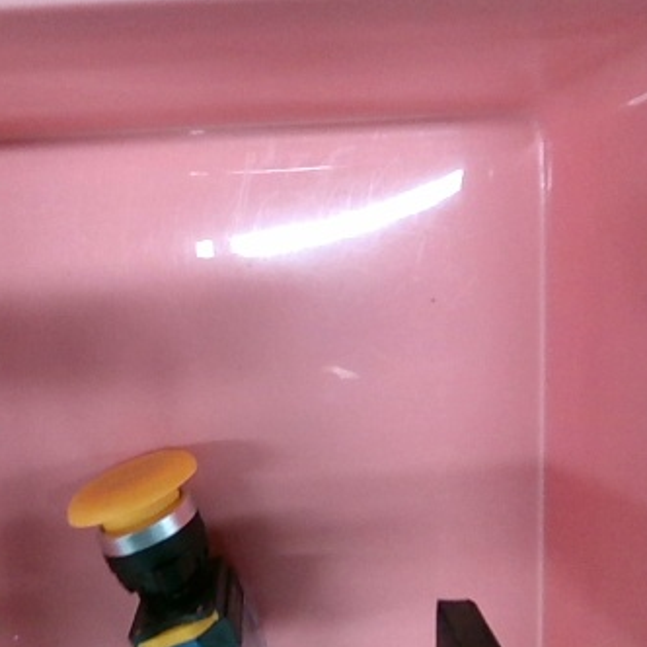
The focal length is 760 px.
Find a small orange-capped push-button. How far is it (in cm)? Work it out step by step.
Pixel: (135, 494)
Edge pixels: (69, 523), (196, 468)
Size in the image = √((196 - 69)² + (523 - 468)²) = 138 px
Actual size ≈ 3.7 cm
Depth = focal length · actual size / size in the image = 760 · 3.7 / 138 = 20.4 cm
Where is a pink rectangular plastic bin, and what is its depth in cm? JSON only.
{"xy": [439, 246], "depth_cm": 22.7}
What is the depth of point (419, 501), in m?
0.24
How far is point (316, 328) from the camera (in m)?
0.23
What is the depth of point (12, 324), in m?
0.23
